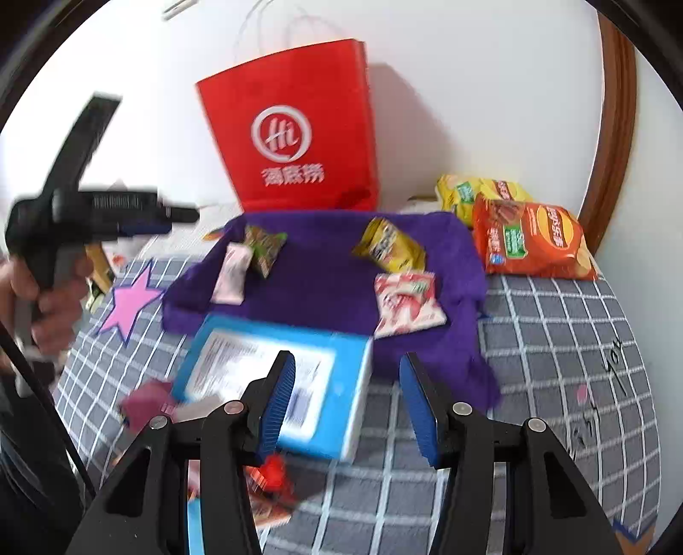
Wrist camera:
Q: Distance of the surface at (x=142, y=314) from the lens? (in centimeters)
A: Roughly 31.5 cm from the viewpoint.
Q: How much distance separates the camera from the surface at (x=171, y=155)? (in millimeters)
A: 439 mm or so.
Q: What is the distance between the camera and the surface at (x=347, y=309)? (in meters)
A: That's 0.278 m.
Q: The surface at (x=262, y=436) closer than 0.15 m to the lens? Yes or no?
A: yes
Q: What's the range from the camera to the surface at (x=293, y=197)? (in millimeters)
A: 375 mm from the camera.
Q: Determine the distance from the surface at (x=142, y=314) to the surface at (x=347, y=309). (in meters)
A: Approximately 0.321 m.
